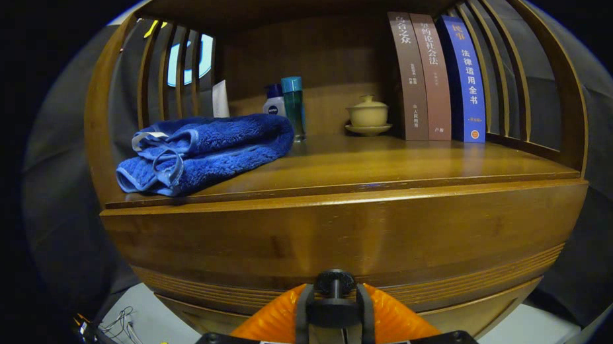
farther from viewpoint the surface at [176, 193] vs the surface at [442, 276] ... the surface at [176, 193]
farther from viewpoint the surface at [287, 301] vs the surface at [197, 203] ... the surface at [197, 203]
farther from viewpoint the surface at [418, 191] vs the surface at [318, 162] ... the surface at [318, 162]
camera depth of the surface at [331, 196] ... 12.0 centimetres
